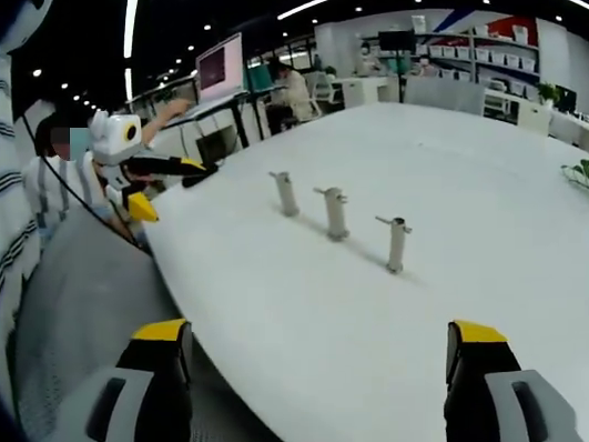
Point (286, 20) and point (467, 265): which is further from the camera?
Answer:
Looks like point (286, 20).
What distance is point (463, 160) from the camera at? Roughly is fine.
Answer:
Estimated at 398 millimeters.
I want to know how far point (159, 244) is from the camera. Roughly is fine.
Answer:
It's 368 millimeters away.
